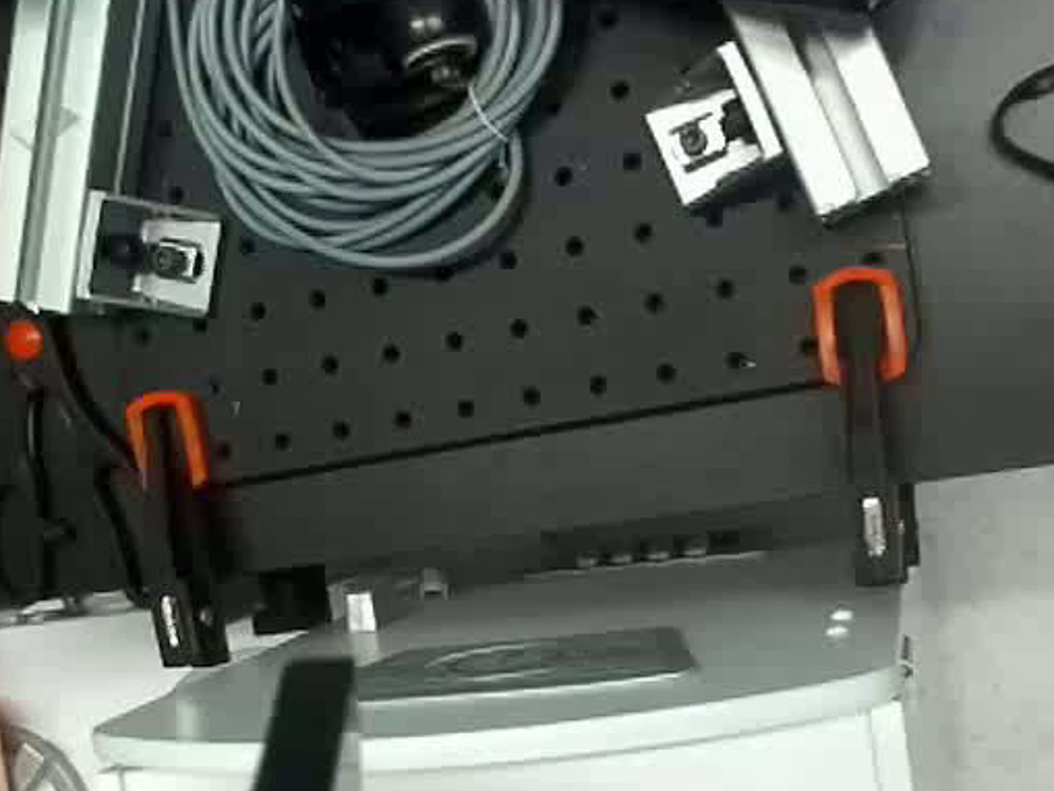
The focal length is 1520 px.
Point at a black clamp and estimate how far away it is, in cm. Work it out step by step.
Position in the image: (852, 295)
Edge pixels: (853, 267), (892, 585)
Span in pixels = √((892 − 853)² + (585 − 267)²) = 320 px
Real span ≈ 11.0 cm
Distance = focal length × real span / span in pixels = 1520 × 11.0 / 320 = 52.2 cm
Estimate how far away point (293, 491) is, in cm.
60.4
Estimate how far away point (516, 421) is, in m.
0.566
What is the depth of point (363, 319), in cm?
57.6
